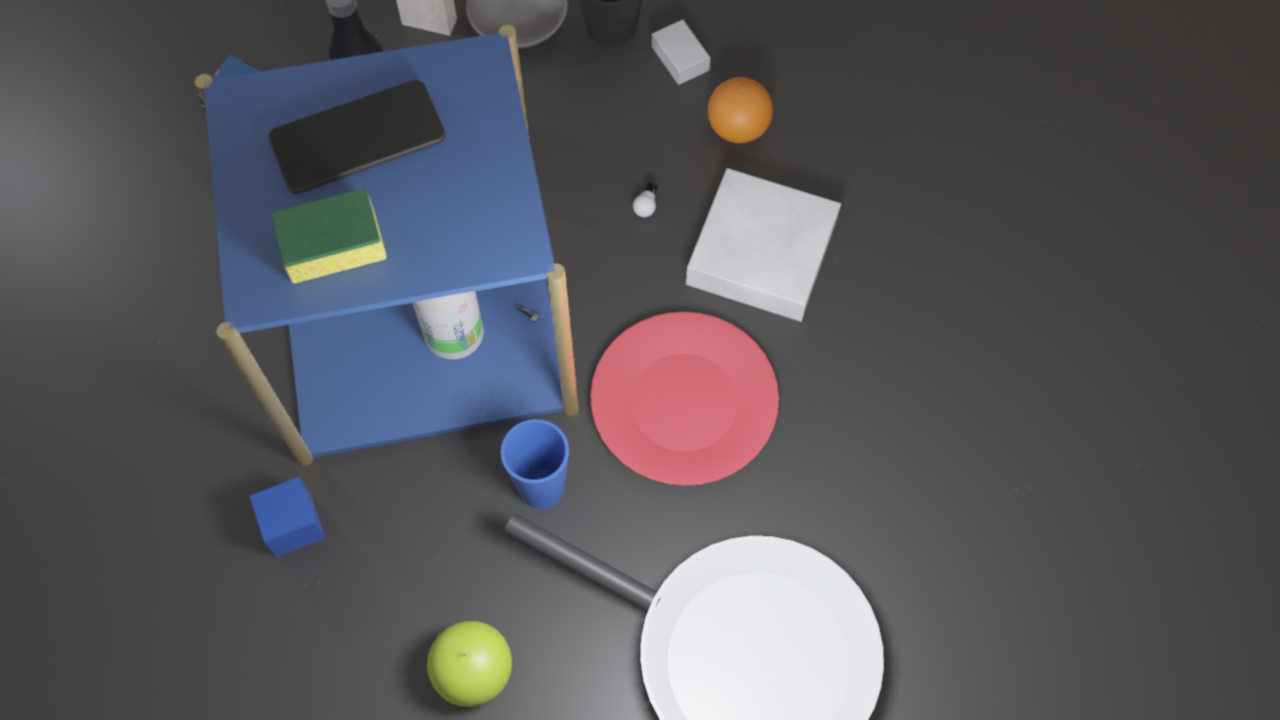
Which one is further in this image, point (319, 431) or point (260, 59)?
point (260, 59)

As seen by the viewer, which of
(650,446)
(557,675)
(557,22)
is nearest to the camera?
(557,675)

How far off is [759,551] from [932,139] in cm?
57.3

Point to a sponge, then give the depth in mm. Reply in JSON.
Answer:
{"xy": [328, 235], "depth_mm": 1220}

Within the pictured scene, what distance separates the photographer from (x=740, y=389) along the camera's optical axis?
1544 mm

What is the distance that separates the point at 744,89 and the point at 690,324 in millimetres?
292

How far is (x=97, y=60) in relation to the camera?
1732 millimetres

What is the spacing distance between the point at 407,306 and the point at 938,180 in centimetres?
64.3

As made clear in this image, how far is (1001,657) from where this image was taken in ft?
4.68

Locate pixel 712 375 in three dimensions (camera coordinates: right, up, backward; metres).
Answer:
(0.081, -0.017, -1.553)

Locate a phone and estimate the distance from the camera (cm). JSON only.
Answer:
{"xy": [356, 136], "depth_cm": 129.5}

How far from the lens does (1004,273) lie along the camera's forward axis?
1.61 meters

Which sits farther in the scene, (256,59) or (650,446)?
(256,59)

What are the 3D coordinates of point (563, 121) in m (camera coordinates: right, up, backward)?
(-0.093, 0.290, -1.696)

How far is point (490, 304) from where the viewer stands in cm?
158.3

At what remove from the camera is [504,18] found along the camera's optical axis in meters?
1.75

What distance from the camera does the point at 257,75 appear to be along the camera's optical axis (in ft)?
4.37

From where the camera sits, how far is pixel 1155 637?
1437mm

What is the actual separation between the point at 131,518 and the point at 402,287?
1.557 ft
